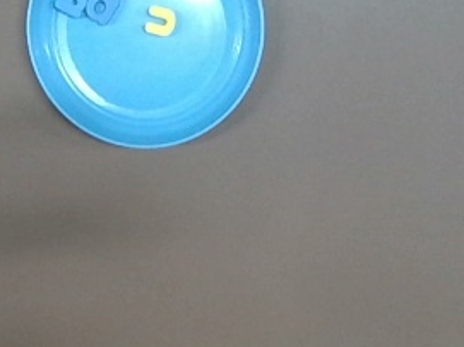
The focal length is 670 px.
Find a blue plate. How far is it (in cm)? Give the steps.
Location: (146, 5)
Edges: (28, 28), (262, 28)
Apparent span = 262 − 28 = 234 px
Real span ≈ 19.5 cm
Depth = focal length × real span / apparent span = 670 × 19.5 / 234 = 55.8 cm
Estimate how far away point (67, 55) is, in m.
0.571
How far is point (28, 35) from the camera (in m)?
0.549
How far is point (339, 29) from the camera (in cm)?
57.1
